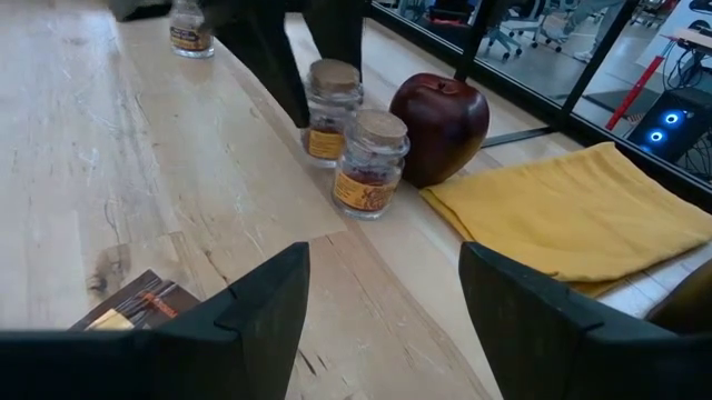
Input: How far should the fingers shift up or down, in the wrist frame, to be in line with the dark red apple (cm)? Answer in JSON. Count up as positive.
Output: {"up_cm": 3.0}
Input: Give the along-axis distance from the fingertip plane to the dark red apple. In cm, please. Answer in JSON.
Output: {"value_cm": 13.3}
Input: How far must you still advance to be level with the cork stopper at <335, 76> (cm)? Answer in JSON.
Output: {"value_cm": 13.2}
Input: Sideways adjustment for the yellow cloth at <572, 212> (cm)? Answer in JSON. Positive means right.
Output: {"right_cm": 15.3}
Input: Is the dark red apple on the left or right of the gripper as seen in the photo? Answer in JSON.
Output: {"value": "right"}
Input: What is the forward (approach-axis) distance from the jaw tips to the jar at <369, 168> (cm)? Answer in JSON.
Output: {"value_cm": 10.3}
